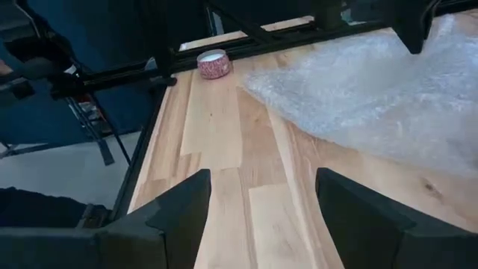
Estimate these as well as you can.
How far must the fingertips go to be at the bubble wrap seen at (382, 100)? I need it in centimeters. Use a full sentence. The separation between the fingertips and the bubble wrap seen at (382, 100) measures 30.1 cm.
